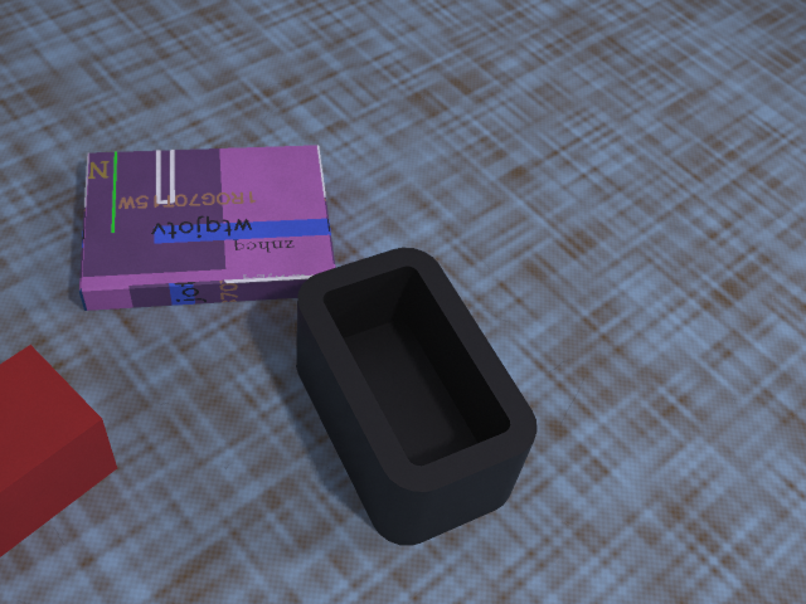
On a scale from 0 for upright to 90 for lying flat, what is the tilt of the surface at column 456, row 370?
0 deg.

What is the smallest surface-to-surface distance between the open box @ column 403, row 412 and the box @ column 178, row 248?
15 millimeters.

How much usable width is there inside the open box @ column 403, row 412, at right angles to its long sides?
33 millimeters.

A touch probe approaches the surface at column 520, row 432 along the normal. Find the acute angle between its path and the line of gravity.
0 deg.

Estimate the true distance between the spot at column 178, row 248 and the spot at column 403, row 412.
100 millimeters.

